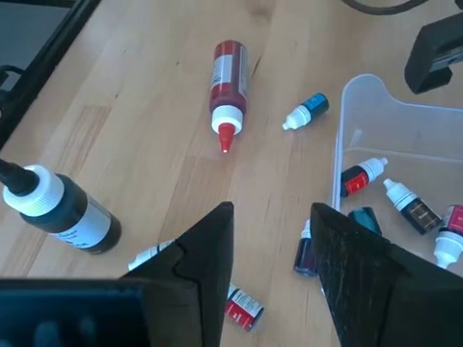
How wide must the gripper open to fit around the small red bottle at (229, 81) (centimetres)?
approx. 3.3 cm

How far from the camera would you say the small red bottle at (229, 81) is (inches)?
approx. 11.3 in

